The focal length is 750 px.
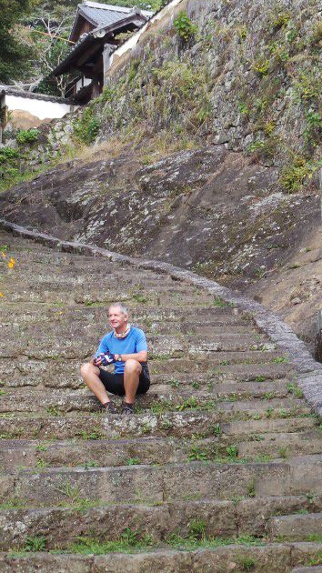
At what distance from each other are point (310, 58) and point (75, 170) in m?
8.02

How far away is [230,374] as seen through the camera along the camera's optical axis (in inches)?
291

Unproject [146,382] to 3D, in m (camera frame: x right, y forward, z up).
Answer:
(-0.12, 6.44, -0.82)

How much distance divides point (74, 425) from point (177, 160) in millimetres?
11031

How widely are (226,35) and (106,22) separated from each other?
13.0 meters

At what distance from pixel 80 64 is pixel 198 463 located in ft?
91.0

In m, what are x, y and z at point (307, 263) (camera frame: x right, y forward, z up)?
(2.04, 10.40, 0.32)

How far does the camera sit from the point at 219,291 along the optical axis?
10470 mm

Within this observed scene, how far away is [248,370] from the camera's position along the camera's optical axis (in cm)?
759

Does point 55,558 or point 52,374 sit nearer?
point 55,558

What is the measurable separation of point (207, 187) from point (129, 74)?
910 centimetres

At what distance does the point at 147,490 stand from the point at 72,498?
20.4 inches

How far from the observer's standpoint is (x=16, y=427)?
6.05 meters

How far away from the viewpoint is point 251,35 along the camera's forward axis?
54.2 feet

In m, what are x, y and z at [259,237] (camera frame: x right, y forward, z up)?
(1.59, 12.04, 0.78)

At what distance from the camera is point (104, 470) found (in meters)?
5.08

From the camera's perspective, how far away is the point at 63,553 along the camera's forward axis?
14.2ft

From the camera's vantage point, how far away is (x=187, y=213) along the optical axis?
14.5 metres

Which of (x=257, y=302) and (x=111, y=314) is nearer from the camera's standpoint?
(x=111, y=314)

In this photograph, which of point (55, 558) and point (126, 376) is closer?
point (55, 558)

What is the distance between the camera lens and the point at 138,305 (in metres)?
9.60

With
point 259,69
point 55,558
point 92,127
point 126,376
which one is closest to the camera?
point 55,558

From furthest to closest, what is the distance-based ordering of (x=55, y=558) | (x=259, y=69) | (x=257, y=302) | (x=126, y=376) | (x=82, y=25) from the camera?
(x=82, y=25), (x=259, y=69), (x=257, y=302), (x=126, y=376), (x=55, y=558)
